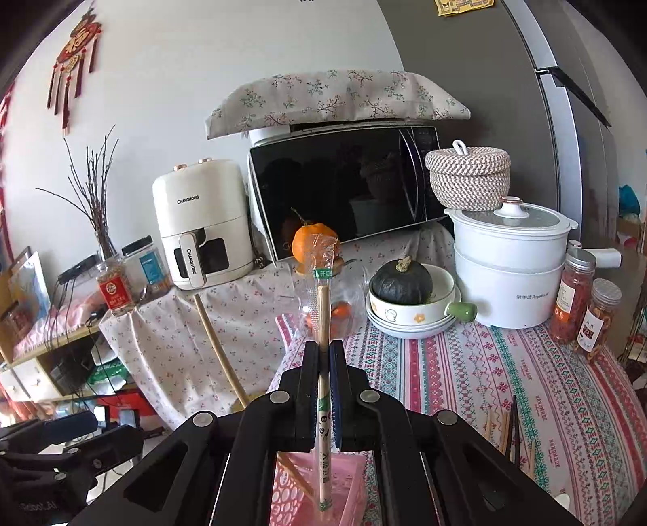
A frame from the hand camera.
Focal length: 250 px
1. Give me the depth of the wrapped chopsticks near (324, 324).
approximately 12.3 cm
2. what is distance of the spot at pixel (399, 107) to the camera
approximately 41.9 cm
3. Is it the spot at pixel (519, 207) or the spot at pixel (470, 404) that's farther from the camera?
the spot at pixel (519, 207)
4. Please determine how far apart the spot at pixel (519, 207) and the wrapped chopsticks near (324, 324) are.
approximately 40.5 cm
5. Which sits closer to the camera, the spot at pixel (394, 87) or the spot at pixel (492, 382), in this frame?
the spot at pixel (492, 382)
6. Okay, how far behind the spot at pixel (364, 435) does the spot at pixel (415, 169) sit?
approximately 44.8 cm
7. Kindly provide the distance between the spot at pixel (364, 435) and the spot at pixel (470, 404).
approximately 27.2 cm
